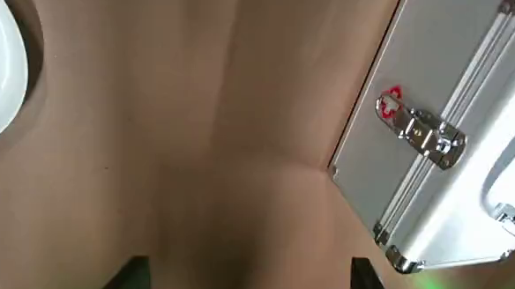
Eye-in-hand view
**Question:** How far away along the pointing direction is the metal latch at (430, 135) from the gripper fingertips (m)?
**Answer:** 0.125

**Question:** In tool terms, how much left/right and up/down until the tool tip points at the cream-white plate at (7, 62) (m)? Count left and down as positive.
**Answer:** (0.182, -0.103)

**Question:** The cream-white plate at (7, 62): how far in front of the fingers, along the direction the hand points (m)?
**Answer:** 0.098

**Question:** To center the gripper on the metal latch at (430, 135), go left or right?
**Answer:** right

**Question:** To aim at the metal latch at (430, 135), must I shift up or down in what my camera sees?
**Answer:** up

